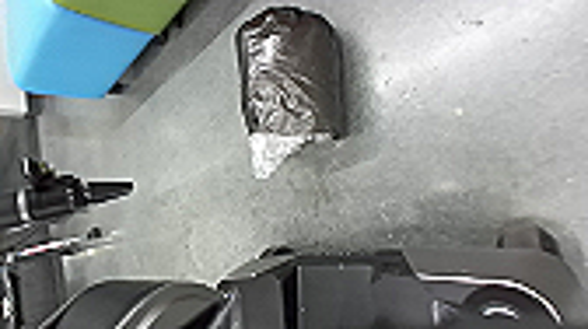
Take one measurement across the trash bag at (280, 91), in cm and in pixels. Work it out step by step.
True size: about 23.6 cm
Edges: (241, 95), (342, 85)
Size in the image = sqrt((342 - 241)^2 + (95 - 85)^2) = 101 px
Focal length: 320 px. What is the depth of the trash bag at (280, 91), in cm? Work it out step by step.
Depth = focal length * true size / size in the image = 320 * 23.6 / 101 = 74.8 cm
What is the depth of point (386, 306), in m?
0.478
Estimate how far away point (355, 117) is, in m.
0.812
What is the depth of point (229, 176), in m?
1.123
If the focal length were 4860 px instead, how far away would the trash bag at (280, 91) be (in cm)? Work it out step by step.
Depth = focal length * true size / size in the image = 4860 * 23.6 / 101 = 1135.6 cm
